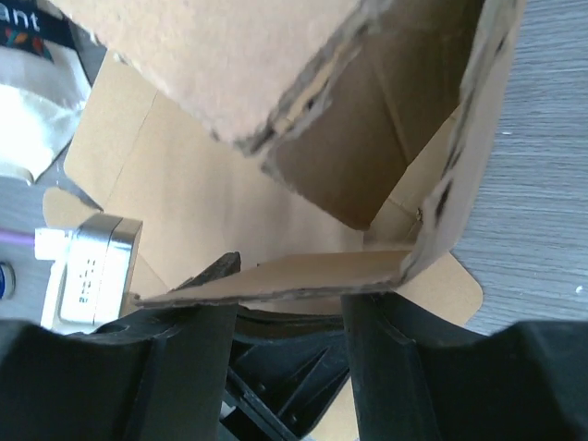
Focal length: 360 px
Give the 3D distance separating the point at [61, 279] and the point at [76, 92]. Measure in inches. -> Somewhere around 11.8 in.
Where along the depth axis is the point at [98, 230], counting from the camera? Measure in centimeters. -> 15.0 cm, roughly.
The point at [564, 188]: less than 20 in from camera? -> yes
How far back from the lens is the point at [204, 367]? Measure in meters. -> About 0.097 m.
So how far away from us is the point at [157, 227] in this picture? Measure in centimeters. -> Looks like 33.2 cm.
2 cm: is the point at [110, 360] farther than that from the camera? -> yes
